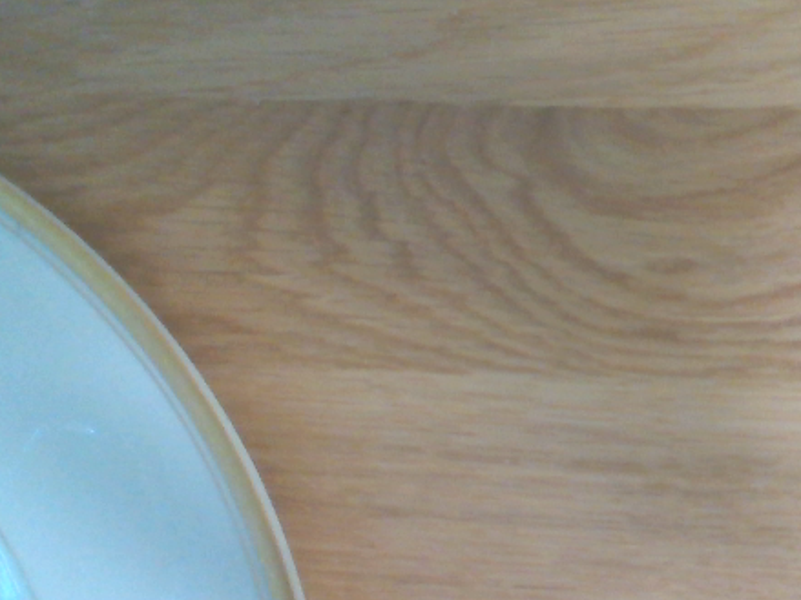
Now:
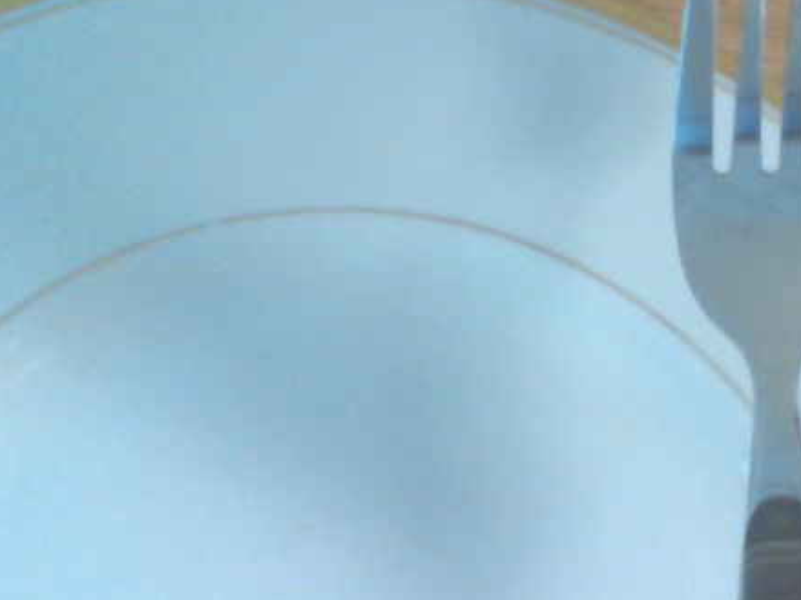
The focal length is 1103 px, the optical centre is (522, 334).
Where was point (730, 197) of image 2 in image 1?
out of view
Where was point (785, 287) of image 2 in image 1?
out of view
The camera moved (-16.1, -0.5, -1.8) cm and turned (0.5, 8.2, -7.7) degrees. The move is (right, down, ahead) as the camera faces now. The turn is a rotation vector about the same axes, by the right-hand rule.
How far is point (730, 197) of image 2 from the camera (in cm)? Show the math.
Same point in image 1: out of view, so can't triangulate
Estimated depth ~ 14.9 cm
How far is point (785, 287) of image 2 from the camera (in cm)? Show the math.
Same point in image 1: out of view, so can't triangulate
Estimated depth ~ 14.5 cm
